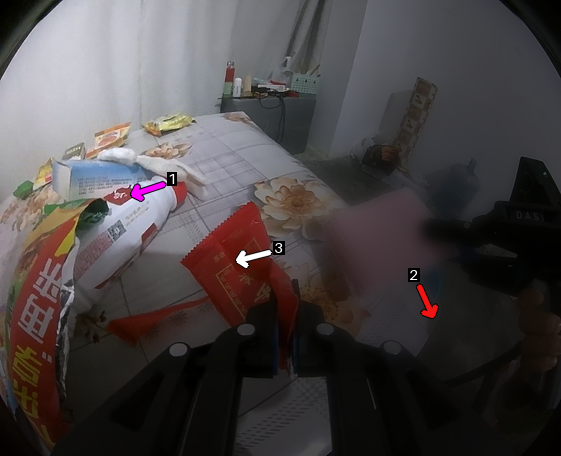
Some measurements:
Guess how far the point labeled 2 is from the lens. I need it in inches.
6.6 inches
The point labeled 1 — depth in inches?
5.8 inches
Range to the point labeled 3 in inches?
4.8 inches
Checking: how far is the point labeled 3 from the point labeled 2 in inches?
7.6 inches
